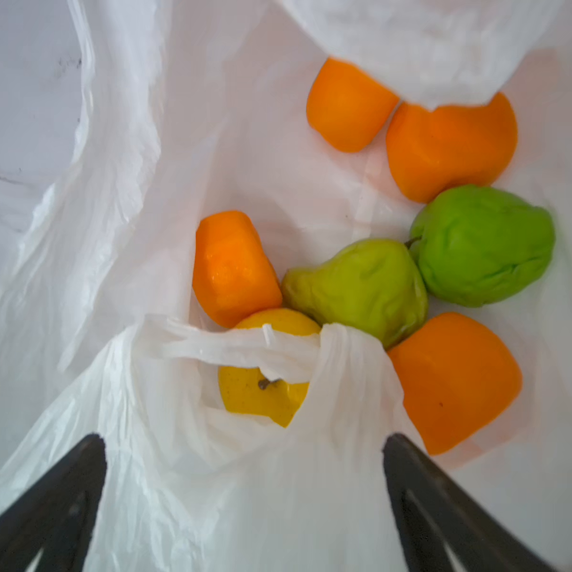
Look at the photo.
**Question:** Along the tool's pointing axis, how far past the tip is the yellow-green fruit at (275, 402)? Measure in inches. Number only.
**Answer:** 2.7

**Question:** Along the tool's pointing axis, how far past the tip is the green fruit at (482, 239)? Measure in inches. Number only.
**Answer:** 4.0

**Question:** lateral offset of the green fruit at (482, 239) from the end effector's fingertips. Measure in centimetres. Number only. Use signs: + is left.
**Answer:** -13.5

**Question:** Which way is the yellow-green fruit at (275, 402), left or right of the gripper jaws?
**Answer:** right

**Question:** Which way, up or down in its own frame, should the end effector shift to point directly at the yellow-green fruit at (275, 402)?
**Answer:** down

